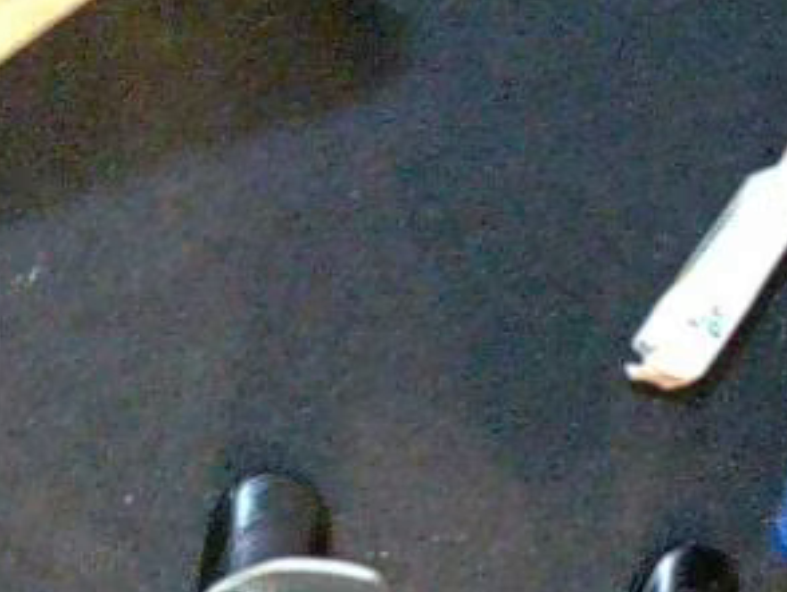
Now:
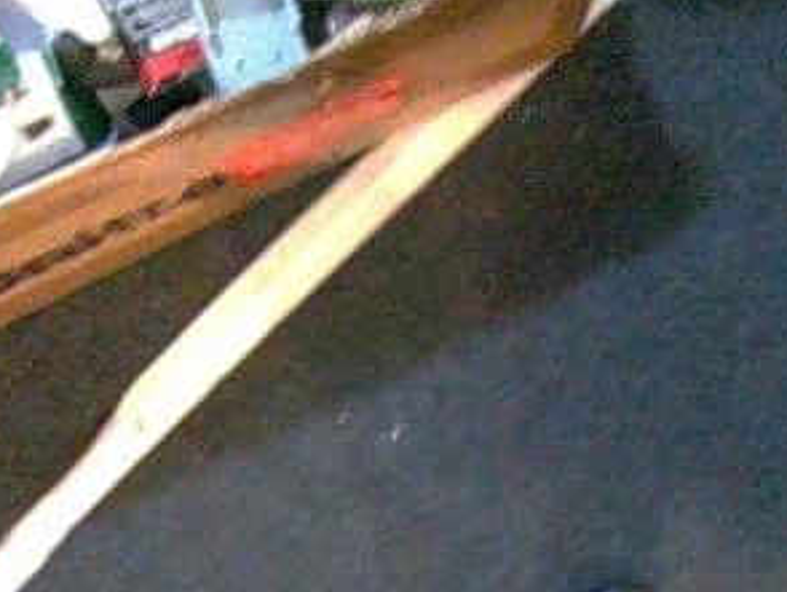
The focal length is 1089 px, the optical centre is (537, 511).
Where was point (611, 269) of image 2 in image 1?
[295, 126]
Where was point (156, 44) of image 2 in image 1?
out of view
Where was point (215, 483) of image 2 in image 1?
out of view
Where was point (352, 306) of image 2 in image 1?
out of view
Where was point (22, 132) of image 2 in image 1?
out of view
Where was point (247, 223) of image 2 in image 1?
out of view
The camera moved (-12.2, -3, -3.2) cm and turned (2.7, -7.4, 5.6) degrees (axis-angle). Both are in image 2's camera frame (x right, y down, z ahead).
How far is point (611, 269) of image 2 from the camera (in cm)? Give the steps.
Match in image 1: (295, 126)
Lens distortion: small
Without the rotation = (295, 126) rotated by (-2.7, 7.4, -5.6) degrees = (409, 208)
Disparity in x = 409 - 611 = -202 px
Pixels from centre = 409 - 537 = -128 px
Depth = (focal length · move right - pixels from centre · move ahead) / disparity = (1089 · (-12.2) - (-128) · (-3.2)) / (-202) = (-13285.8 - 409.6) / (-202) = -13695.4 / (-202) = 67.8 cm
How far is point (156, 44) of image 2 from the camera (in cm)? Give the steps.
Match in image 1: out of view, so can't triangulate
Estimated depth ≈ 52.2 cm
